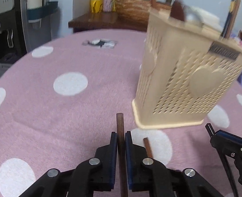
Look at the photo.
depth at the brown chopstick at [120, 127] = 12.1 cm
range to the pink polka-dot counter at [51, 112] = 19.7 cm
the spot at pixel [73, 130] z distance from camera = 18.1 cm
the spot at pixel [70, 0] depth from viewpoint = 55.5 cm
the spot at pixel [69, 137] camera range = 17.2 cm
range the spot at pixel [149, 117] to the spot at pixel [132, 135] = 3.5 cm
the spot at pixel [25, 174] camera distance = 12.2 cm
viewer distance to the spot at pixel [132, 135] = 18.8 cm
